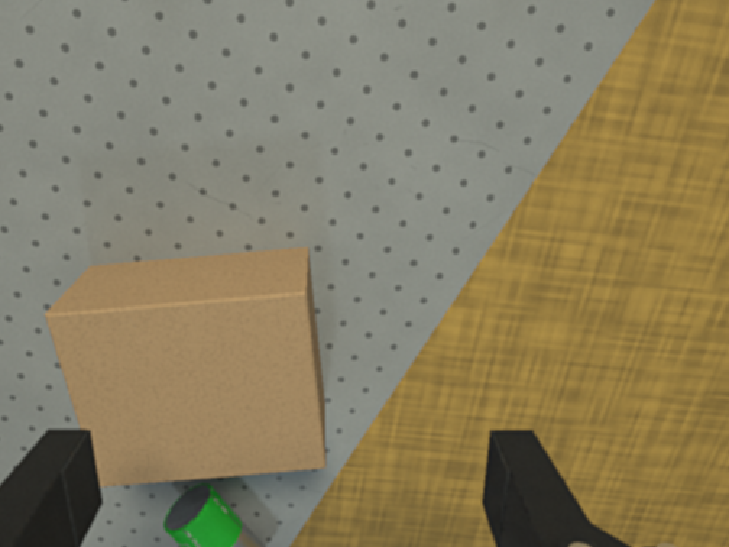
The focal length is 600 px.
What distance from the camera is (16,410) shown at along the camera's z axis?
0.822ft

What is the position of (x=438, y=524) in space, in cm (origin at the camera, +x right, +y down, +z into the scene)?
(3.6, 12.2, 29.1)

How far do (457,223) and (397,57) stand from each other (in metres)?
0.065

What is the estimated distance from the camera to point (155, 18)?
7.78 inches

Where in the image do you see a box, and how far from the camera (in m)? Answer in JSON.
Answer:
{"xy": [194, 366], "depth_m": 0.199}

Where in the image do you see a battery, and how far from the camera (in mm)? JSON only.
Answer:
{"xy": [220, 541], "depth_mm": 255}

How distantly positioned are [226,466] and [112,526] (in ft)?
0.347

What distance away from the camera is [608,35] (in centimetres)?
21.0

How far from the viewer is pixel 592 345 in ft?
0.847

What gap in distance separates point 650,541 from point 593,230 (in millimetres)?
173

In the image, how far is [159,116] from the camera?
209mm

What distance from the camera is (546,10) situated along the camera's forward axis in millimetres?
206

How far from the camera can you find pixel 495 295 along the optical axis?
24.6 centimetres

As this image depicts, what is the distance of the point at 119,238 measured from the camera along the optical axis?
0.738 ft

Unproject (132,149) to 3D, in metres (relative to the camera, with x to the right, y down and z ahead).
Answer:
(-0.083, -0.044, 0.213)

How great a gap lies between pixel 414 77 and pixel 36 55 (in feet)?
0.419
